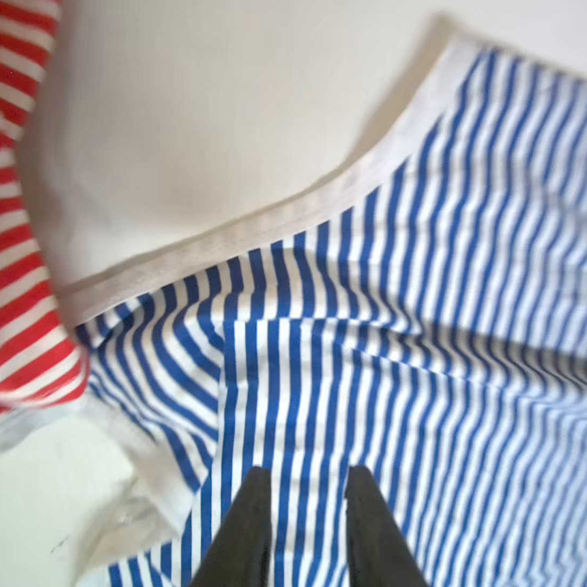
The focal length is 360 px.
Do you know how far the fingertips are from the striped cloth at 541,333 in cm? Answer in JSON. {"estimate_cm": 14.3}
